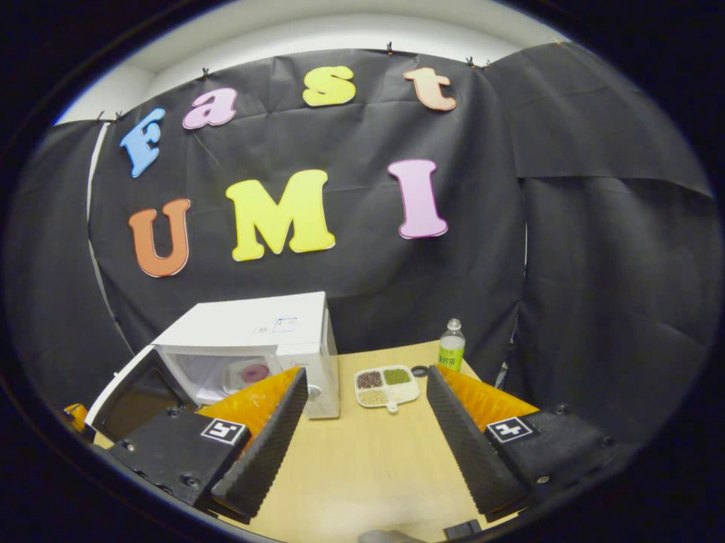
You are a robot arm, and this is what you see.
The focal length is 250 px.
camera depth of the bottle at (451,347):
20.1 inches
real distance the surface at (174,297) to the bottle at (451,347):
38.1 inches
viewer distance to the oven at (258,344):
16.4 inches
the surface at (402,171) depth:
29.1 inches
